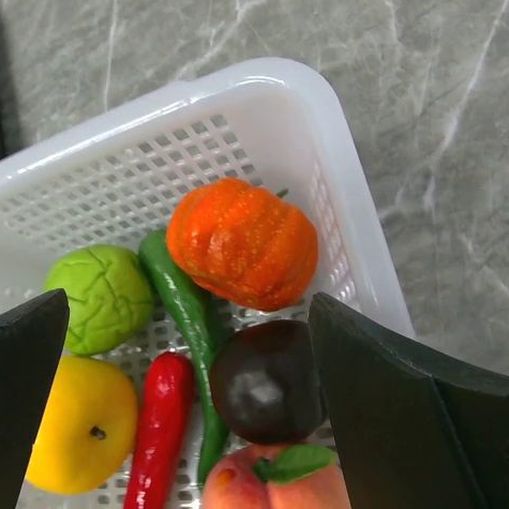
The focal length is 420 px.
Along the tool's pointing axis, how far past the tip is the orange bumpy fruit @ 244,241? [millimetres]
Answer: ~46 mm
What depth would a depth sensor at the camera report for the peach @ 272,488? [millimetres]
Answer: ~183 mm
What's the spacing between the jaw tips and the dark plum @ 267,382? [millimetres]
Answer: ~73 mm
Which way to the orange bumpy fruit @ 244,241 from the tool tip, left or right?
Answer: Right
How far should the hand move laterally to line up with the peach @ 272,488? [millimetres]
Answer: Right 37 mm
